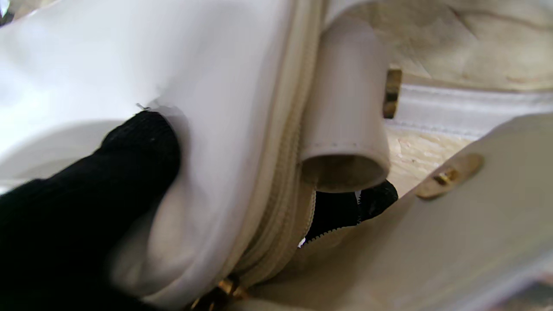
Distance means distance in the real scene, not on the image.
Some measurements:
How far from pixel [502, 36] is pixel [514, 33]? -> 0.3 cm
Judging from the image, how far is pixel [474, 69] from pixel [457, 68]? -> 0.5 cm
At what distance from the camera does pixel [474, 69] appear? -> 9.1 cm
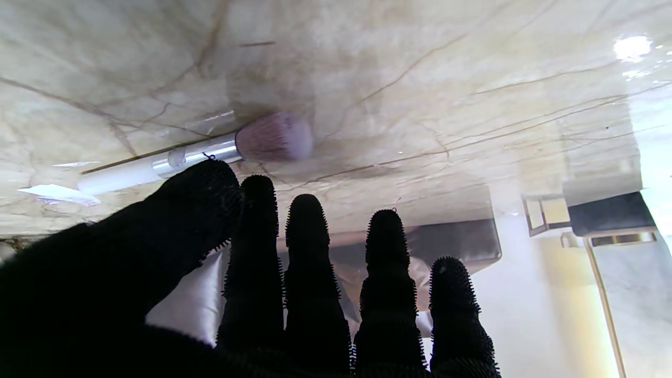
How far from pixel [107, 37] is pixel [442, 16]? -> 7.4 cm
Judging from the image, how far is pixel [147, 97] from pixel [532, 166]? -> 23.5 cm
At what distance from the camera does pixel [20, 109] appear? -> 8.3 cm
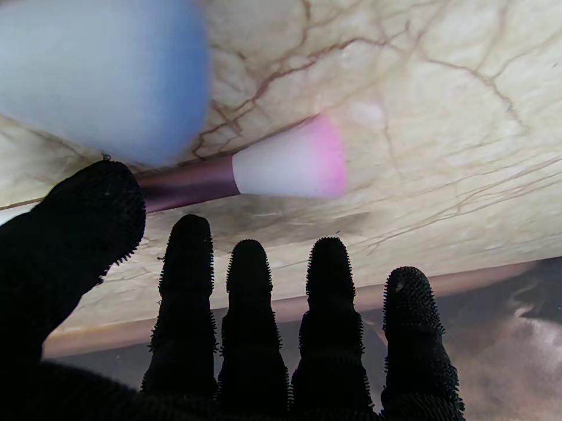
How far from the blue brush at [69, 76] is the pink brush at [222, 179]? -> 5.9 cm
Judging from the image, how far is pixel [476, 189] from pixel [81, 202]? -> 16.1 cm
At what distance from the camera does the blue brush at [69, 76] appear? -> 4.6 cm
